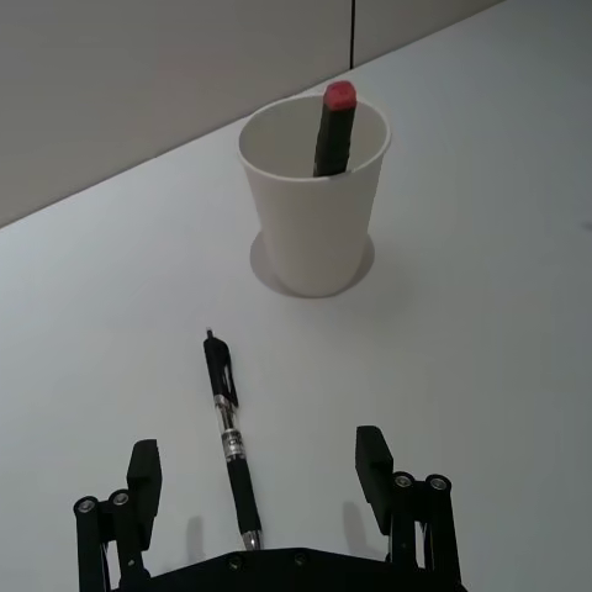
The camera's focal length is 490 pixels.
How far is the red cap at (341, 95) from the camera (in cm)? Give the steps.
Actual span ≈ 1.3 cm
Edges: (324, 95), (355, 95)
Apparent span = 355 - 324 = 31 px
Depth = focal length × actual span / apparent span = 490 × 1.3 / 31 = 20.5 cm
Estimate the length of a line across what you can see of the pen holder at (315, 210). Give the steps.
Actual span ≈ 11.3 cm
Edges: (282, 282), (320, 114)
Apparent span = √((320 - 282)² + (282 - 114)²) = 172 px
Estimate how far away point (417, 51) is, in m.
0.55
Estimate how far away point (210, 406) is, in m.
0.30
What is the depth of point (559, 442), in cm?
26.1
